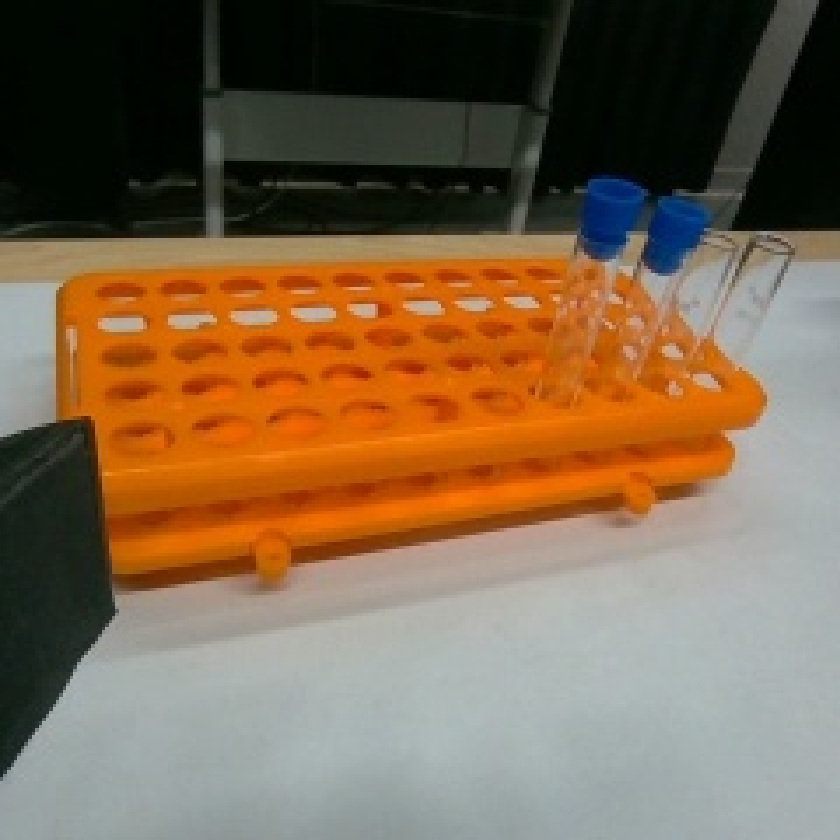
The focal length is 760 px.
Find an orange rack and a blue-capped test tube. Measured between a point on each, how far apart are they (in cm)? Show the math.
Orange rack: at (306, 397), depth ~ 24.3 cm
Blue-capped test tube: at (614, 197), depth ~ 22.2 cm
Gap across the image ~ 10.9 cm
Depth gap = 24.3 - 22.2 = 2.1 cm
Straight-line distance = sqrt(gap across the image**2 + depth gap**2) = sqrt(10.9**2 + 2.1**2) = 11.1 cm
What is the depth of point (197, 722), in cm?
20.0
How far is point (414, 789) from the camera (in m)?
0.193
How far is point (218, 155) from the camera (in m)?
1.618
